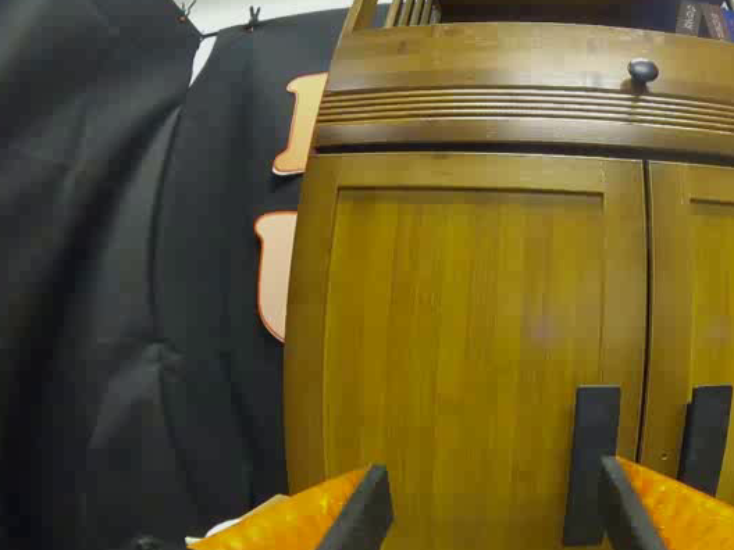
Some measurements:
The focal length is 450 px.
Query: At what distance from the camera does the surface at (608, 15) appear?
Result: 0.644 m
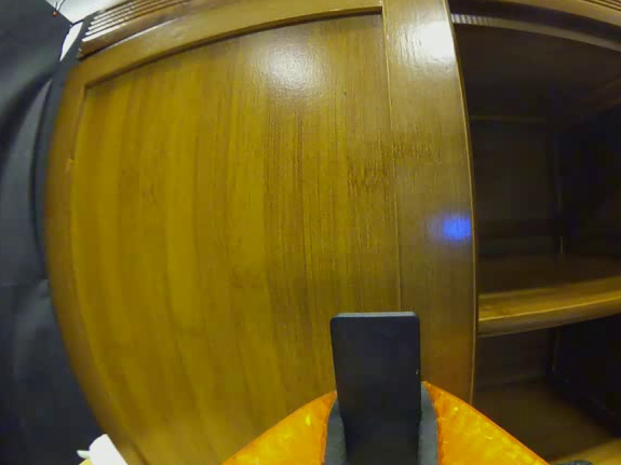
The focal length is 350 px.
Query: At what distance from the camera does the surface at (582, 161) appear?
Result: 0.391 m
